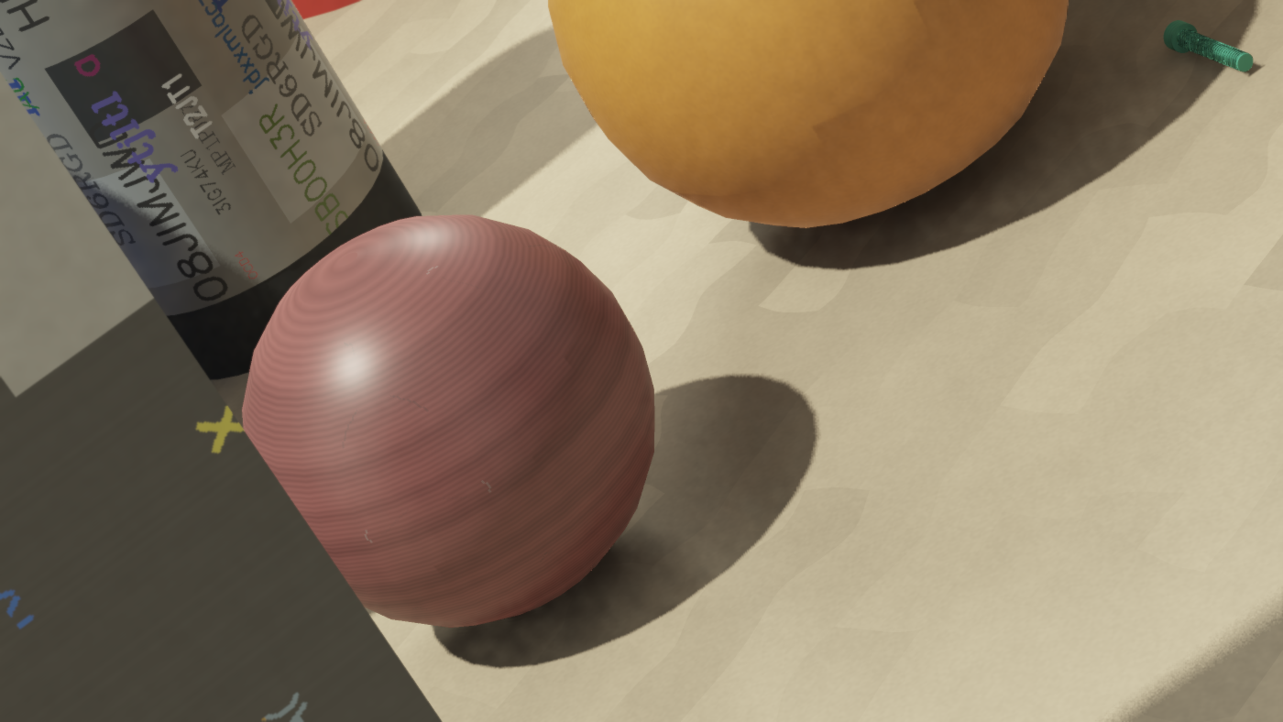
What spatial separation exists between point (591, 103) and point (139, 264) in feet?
0.35

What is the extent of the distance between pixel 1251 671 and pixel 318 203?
0.23m

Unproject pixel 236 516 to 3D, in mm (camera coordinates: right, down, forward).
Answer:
(-31, 12, 218)

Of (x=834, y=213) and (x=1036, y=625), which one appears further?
(x=834, y=213)

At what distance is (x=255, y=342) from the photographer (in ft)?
1.66

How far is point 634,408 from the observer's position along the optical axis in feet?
1.26

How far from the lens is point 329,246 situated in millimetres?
504

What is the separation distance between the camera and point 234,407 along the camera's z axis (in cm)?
50.3

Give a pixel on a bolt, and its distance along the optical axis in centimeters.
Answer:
[1205,46], 43.6 centimeters

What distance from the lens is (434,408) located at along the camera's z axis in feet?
1.21

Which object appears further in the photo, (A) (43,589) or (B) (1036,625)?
(B) (1036,625)

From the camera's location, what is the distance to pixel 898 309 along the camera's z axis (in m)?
0.42

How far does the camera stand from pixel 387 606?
0.39 meters

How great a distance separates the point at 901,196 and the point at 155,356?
232 mm

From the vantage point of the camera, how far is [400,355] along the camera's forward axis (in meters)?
0.37

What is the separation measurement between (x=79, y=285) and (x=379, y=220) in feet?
1.00

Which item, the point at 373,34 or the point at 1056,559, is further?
the point at 373,34

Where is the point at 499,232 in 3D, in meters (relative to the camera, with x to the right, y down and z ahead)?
(-0.019, -0.017, 0.388)
